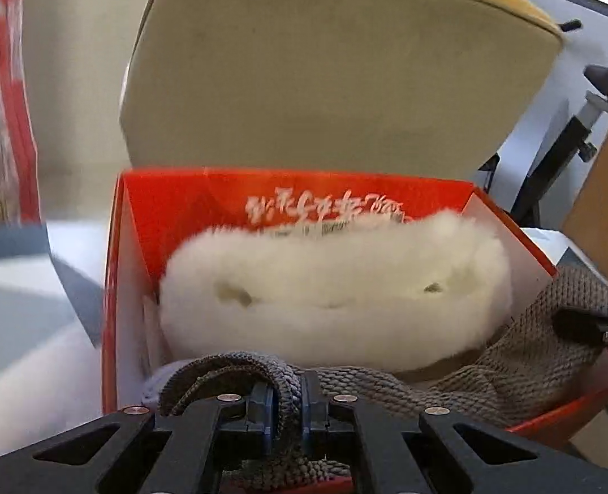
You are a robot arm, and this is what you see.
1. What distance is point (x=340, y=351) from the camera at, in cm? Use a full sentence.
The range from the camera to point (x=340, y=351) is 23 centimeters.
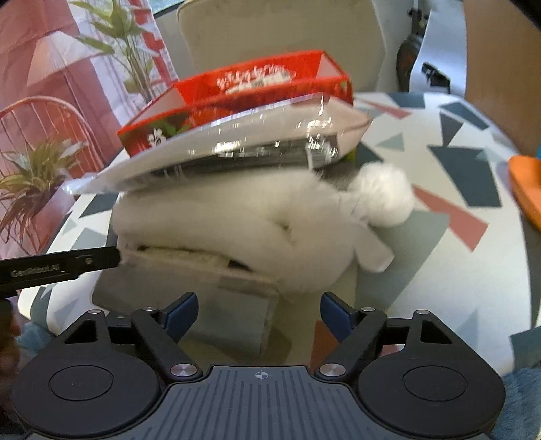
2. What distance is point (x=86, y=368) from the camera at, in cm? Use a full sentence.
The range from the camera to point (x=86, y=368) is 5 centimeters.
